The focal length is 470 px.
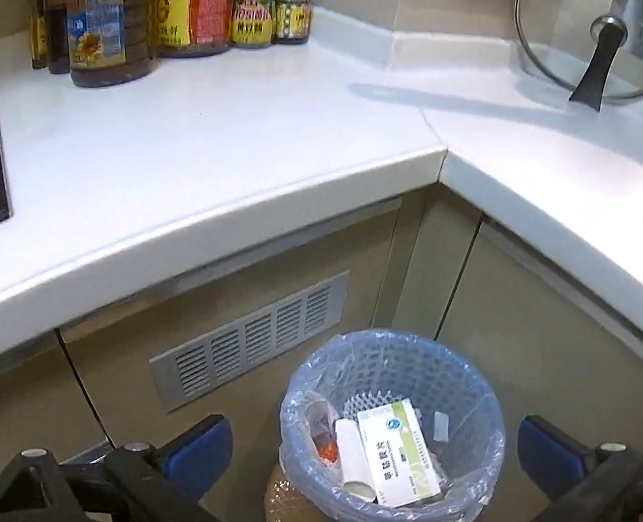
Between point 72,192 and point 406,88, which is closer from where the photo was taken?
point 72,192

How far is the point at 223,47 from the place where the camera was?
2.064 ft

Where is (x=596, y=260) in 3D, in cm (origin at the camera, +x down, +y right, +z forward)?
(-0.5, 22.7, 34.5)

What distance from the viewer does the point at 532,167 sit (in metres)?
0.45

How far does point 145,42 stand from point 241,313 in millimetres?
368

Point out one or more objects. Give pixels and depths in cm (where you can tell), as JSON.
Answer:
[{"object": "white-and-green medicine box", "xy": [398, 456], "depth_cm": 51.4}, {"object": "white tube", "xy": [354, 453], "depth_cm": 52.7}, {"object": "white L-shaped countertop", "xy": [236, 158], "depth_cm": 38.4}, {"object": "blue mesh waste bin", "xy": [319, 387]}, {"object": "glass lid", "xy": [605, 25]}, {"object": "metal vent grille", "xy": [249, 342], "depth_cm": 45.6}]

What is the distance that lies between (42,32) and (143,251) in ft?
1.66

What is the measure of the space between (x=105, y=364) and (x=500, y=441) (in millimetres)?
399

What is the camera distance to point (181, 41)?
586mm

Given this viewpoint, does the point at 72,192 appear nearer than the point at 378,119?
Yes

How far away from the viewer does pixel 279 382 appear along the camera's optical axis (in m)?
0.53

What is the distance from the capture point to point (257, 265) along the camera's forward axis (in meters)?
0.40

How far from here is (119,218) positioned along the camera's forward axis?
30.7 cm

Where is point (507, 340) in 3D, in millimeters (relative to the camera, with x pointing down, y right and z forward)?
(85, 202, 481)

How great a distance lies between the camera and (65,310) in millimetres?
272

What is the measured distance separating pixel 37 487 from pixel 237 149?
34.8cm

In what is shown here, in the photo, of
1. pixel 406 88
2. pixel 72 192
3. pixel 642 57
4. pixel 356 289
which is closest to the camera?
pixel 72 192

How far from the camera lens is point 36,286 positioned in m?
0.25
